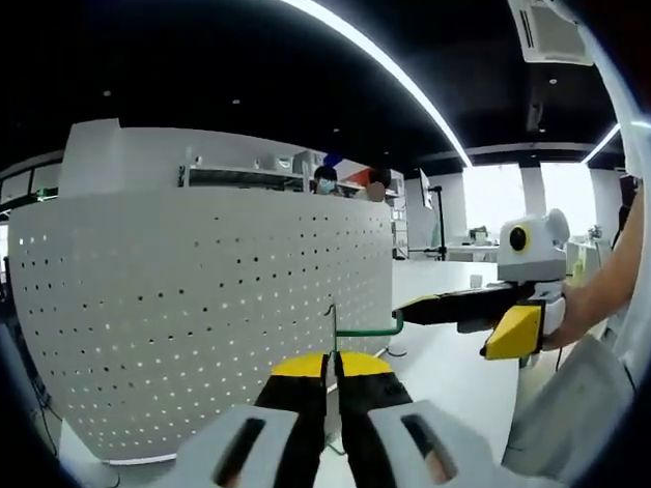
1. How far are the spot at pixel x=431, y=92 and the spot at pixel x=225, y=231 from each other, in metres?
About 3.281 m, straight-line.
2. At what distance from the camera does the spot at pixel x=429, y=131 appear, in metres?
Close to 3.353 m.
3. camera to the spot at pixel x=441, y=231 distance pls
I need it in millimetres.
I'd estimate 1996 mm.
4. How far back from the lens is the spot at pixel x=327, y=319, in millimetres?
The camera is 363 mm from the spot at pixel x=327, y=319.
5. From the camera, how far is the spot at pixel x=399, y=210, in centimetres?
Approximately 452.6 cm.
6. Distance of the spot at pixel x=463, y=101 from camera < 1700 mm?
No.
